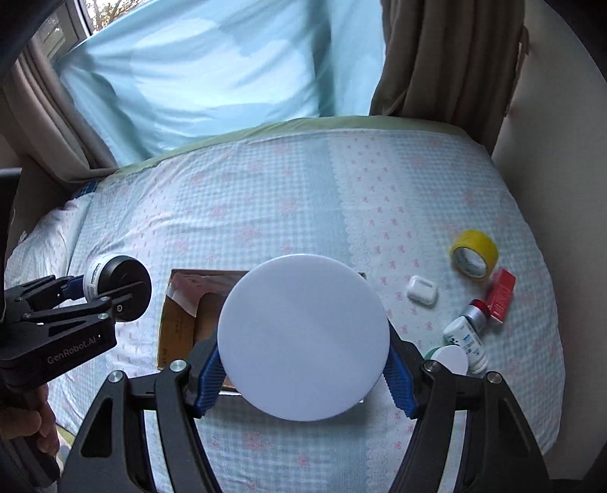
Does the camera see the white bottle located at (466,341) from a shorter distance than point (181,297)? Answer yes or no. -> Yes.
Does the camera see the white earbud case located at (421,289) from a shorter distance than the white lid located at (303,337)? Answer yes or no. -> No.
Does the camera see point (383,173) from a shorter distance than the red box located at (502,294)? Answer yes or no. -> No.
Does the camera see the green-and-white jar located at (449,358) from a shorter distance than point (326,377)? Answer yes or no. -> No.
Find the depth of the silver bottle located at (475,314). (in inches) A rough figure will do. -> Roughly 12 inches.
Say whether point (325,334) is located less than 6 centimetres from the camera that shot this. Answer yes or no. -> No.
